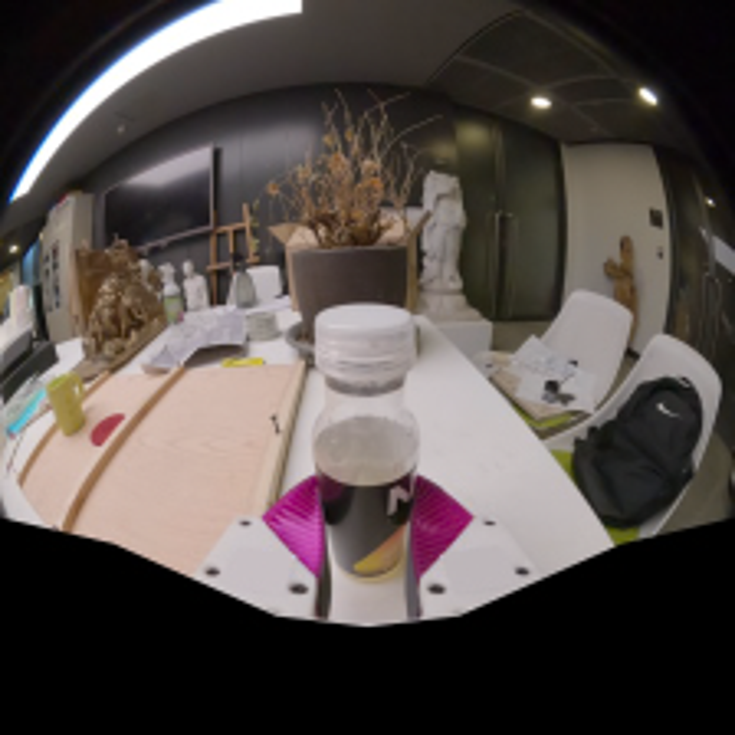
Say which is more distant from the camera: the spot at pixel x=149, y=339 or the spot at pixel x=464, y=162.
Answer:
spot at pixel x=464, y=162
Is a long white table visible?
Answer:
Yes.
Please give distance of the spot at pixel x=513, y=480 from the spot at pixel x=375, y=129. Report lengths in centimetres. Number only.
Answer:
283.8
The white statue near x=444, y=231 vs the spot at pixel x=244, y=375: is the first one farther from the camera?
Answer:
Yes.
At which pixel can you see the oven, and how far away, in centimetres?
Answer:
Not in view.
At which pixel can you see a light wooden board, and how far away, in centimetres?
Answer:
x=182, y=461, 27.8 cm
